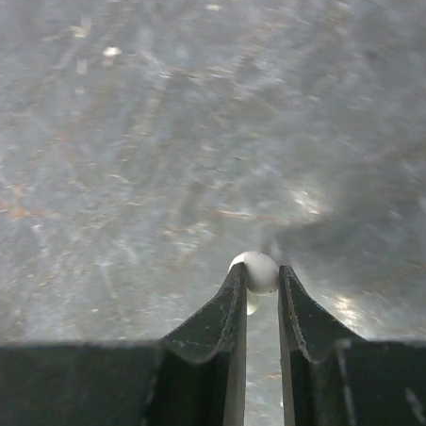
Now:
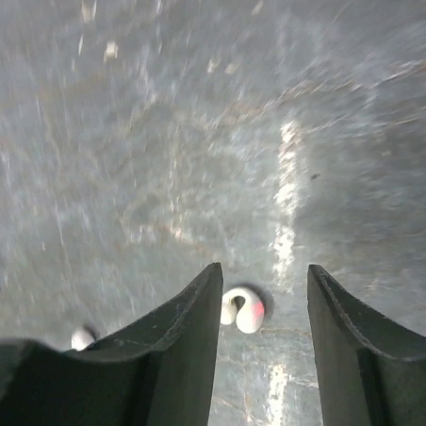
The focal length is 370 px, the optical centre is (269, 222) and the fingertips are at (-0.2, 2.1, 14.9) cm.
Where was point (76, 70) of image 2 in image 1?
[84, 92]
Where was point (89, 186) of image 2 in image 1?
[124, 211]
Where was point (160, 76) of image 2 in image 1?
[166, 48]
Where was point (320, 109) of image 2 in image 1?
out of view
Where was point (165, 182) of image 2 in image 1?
[202, 160]
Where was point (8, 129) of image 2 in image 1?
[33, 194]
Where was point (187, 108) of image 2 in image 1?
[202, 64]
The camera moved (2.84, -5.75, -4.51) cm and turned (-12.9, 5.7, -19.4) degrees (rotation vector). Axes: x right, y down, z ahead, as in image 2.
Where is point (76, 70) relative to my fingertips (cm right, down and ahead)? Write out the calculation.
Match in image 1: (84, 92)
Lens distortion: small
Corrected for the turn = (84, 92) rotated by (12.9, -5.7, 19.4) degrees = (87, -97)
Parallax in y = -97 - 70 = -167 px
Pixels from centre = -97 - 222 = -319 px
Depth = (focal length * move down - pixels from centre * move ahead) / parallax = (370 * (-5.75) - (-319) * (-4.51)) / (-167) = (-2127.5 - 1438.69) / (-167) = -3566.19 / (-167) = 21.4 cm
Right of the camera ~ -11.3 cm
Down from the camera ~ -8.9 cm
From the fingertips = (right, down, depth) - fingertips = (-11.3, -8.9, 21.4) - (-0.2, 2.1, 14.9) = (-11.1, -11.0, 6.5) cm
Between the fingers? no
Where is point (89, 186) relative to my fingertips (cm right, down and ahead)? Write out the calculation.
Match in image 1: (124, 211)
Lens distortion: small
Corrected for the turn = (124, 211) rotated by (12.9, -5.7, 19.4) degrees = (100, 65)
Parallax in y = 65 - 186 = -121 px
Pixels from centre = 65 - 222 = -157 px
Depth = (focal length * move down - pixels from centre * move ahead) / parallax = (370 * (-5.75) - (-157) * (-4.51)) / (-121) = (-2127.5 - 708.07) / (-121) = -2835.57 / (-121) = 23.4 cm
Right of the camera ~ -11.6 cm
Down from the camera ~ -2.3 cm
From the fingertips = (right, down, depth) - fingertips = (-11.6, -2.3, 23.4) - (-0.2, 2.1, 14.9) = (-11.4, -4.4, 8.5) cm
Between the fingers? no
